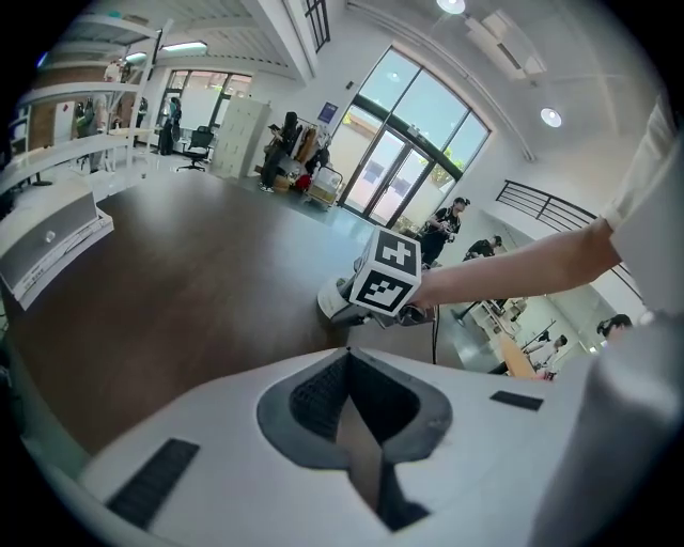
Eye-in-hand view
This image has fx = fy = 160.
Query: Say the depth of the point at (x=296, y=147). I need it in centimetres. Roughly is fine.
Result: 304 cm
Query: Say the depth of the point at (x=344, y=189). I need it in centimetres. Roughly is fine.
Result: 428 cm
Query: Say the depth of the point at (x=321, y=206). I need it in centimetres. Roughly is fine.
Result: 365 cm
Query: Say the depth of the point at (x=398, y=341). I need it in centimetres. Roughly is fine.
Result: 37 cm
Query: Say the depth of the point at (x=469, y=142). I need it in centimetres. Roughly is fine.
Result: 335 cm
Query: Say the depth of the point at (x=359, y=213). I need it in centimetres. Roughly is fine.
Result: 467 cm
